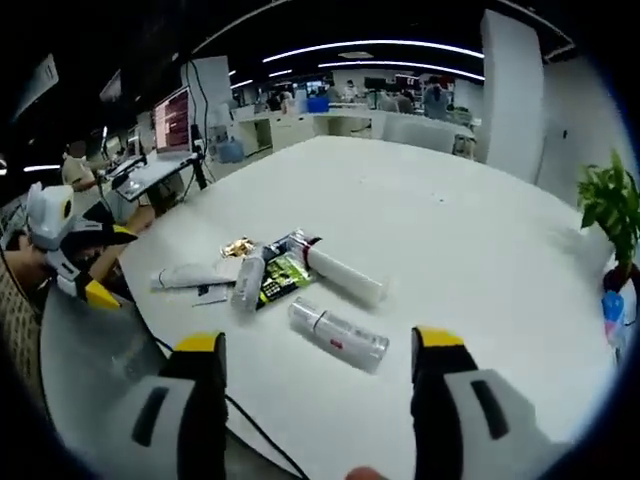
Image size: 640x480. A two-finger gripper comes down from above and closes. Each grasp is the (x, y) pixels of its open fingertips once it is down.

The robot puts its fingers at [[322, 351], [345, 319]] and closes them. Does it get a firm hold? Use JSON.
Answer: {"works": true}

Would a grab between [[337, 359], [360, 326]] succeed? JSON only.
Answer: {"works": true}

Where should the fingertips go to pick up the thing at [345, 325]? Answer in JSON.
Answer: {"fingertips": [[325, 366], [341, 306]]}

